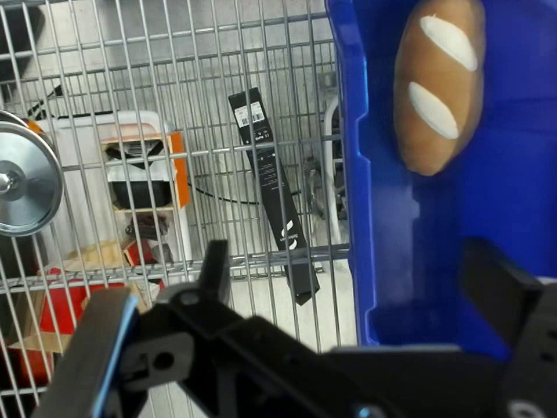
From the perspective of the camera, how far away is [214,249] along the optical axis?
0.464 feet

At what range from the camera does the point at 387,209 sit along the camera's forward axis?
0.381m

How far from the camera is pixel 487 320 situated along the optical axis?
0.143 meters

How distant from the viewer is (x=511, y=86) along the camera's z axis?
286 mm

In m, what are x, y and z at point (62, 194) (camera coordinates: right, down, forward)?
(-0.187, -0.012, 0.365)

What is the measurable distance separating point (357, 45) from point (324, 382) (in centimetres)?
20.9

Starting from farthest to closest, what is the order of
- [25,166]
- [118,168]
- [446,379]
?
[118,168] → [25,166] → [446,379]

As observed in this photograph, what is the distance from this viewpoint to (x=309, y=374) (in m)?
0.078

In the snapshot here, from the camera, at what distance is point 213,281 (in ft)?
0.407

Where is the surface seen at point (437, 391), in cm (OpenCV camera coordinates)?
(3.1, 3.6, 8.4)

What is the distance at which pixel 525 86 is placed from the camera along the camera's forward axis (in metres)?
0.275

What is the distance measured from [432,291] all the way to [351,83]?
234 millimetres

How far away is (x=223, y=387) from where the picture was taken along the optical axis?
9.7 cm

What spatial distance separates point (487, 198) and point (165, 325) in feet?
0.963

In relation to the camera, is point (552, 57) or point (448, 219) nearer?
point (552, 57)

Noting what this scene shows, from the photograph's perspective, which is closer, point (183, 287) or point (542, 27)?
point (183, 287)

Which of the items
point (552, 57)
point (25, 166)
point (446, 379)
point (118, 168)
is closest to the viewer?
point (446, 379)

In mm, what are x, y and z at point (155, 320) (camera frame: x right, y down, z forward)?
(-32, 29, 111)

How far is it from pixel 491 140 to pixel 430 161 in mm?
44

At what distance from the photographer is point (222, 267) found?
0.132 m

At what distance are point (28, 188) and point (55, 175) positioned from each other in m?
0.027

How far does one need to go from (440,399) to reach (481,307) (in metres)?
0.076

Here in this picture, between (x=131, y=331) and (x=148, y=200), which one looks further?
(x=148, y=200)
